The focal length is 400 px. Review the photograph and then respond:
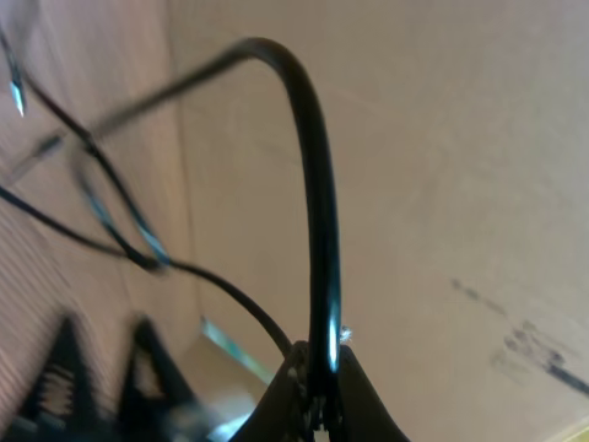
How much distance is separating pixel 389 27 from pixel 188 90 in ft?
1.177

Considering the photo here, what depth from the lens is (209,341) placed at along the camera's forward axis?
1174 mm

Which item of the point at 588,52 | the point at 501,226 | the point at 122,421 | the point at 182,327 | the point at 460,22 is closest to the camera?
the point at 122,421

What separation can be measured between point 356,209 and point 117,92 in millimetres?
372

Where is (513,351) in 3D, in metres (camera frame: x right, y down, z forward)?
(0.301, 0.180, 0.522)

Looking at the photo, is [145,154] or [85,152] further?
[145,154]

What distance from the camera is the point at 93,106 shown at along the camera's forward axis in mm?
558

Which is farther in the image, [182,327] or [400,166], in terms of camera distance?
[182,327]

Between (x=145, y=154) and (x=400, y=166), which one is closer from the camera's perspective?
(x=400, y=166)

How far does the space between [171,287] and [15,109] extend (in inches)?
20.85

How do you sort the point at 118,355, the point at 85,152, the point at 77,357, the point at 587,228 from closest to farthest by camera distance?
the point at 77,357, the point at 587,228, the point at 85,152, the point at 118,355

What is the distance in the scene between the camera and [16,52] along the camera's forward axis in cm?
45.4

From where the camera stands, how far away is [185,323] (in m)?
1.075

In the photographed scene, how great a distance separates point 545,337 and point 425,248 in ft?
0.611

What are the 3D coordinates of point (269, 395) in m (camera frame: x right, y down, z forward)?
(-0.004, 0.029, 0.068)

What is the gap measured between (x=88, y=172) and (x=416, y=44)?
1.586 ft

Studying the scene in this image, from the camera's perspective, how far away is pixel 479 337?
54.8 cm

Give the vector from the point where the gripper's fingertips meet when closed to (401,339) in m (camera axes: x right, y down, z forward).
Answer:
(0.173, 0.164, 0.559)

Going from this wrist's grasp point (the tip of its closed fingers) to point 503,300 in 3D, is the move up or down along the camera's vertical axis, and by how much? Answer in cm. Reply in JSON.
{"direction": "down", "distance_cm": 6.8}

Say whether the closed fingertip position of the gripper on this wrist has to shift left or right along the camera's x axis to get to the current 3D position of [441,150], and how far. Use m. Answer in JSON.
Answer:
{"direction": "right", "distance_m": 0.159}

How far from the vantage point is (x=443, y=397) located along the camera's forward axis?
667 millimetres

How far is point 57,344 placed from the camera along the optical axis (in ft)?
0.831

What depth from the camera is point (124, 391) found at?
306mm

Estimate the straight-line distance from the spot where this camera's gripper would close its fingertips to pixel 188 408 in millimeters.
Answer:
226

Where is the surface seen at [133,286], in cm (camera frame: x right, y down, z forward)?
(-31.7, 13.0, 81.6)

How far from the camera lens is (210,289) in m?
1.003

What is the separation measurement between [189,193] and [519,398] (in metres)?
0.677
